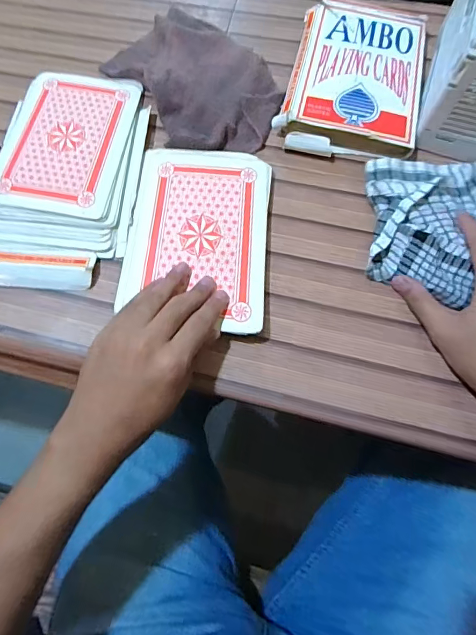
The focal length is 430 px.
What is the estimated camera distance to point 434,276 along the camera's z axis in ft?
1.298

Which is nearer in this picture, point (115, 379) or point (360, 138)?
point (115, 379)

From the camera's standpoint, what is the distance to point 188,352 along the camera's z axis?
0.331 m

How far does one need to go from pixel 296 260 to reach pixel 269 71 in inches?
9.63

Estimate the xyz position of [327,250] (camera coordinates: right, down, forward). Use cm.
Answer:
(8.7, -7.0, 43.0)

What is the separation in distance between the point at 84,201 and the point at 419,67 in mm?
400

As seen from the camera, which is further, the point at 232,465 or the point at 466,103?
the point at 232,465

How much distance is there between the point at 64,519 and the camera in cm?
32.6

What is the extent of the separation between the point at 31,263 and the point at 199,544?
0.345 m

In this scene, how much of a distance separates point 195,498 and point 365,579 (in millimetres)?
195

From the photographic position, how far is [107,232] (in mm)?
406

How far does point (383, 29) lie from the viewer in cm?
47.3

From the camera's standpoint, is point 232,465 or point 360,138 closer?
point 360,138

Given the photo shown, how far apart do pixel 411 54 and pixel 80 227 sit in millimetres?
416

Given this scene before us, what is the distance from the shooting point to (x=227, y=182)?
0.421 metres

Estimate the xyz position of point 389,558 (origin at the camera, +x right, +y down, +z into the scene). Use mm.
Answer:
(154, 241, 517)

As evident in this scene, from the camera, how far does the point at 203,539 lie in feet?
1.685

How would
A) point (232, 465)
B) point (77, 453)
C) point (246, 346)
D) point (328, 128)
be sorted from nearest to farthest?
point (77, 453)
point (246, 346)
point (328, 128)
point (232, 465)

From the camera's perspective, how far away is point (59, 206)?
1.312 ft

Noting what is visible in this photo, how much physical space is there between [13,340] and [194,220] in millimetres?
203

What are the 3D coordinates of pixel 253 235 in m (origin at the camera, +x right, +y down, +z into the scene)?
(0.014, -0.081, 0.404)

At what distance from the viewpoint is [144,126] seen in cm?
44.1

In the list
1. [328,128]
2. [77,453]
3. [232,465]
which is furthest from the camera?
[232,465]
